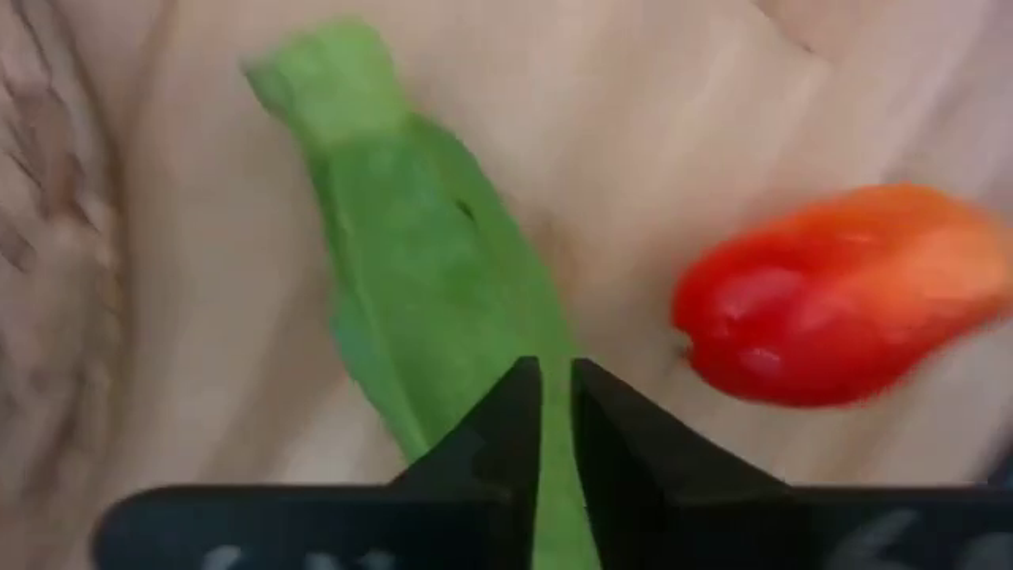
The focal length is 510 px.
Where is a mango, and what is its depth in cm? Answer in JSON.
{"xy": [839, 293], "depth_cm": 14.2}
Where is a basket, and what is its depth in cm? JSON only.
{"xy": [51, 301], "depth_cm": 13.8}
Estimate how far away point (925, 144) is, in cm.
19.7
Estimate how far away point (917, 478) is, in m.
0.249
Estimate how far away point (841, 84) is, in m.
0.182
